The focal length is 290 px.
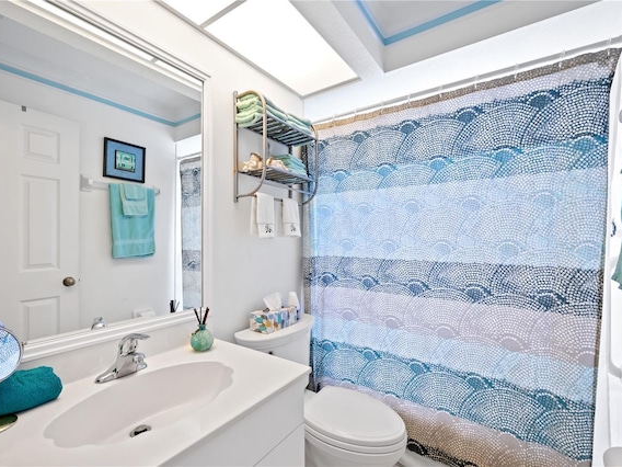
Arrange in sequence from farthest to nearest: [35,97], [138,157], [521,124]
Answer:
[521,124], [138,157], [35,97]

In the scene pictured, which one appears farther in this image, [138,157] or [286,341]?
[286,341]

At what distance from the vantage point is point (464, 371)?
1440 mm

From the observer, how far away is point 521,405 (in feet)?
4.33

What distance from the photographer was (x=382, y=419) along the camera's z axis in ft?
4.30

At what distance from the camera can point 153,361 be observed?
1.03 meters

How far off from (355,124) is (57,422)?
70.2 inches

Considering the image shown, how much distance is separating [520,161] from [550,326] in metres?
0.73

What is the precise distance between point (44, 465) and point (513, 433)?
1690mm

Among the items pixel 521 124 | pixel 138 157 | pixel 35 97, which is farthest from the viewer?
pixel 521 124

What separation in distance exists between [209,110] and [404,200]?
1.08 metres

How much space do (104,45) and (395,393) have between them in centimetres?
203

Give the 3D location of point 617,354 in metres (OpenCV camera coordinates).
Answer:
(1.24, 0.49, 1.21)

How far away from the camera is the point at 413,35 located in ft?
4.98

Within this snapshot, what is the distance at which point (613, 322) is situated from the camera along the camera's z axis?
1.22 metres

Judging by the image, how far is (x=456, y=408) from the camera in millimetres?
1456

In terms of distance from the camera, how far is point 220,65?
1.34 m

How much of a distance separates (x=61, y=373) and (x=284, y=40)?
5.03 ft

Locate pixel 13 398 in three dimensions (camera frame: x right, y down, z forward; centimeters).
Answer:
(-72, 40, 69)

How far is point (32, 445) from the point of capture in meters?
0.60

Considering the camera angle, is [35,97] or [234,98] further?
[234,98]

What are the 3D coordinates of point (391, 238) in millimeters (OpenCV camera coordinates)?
(449, 28, 1639)
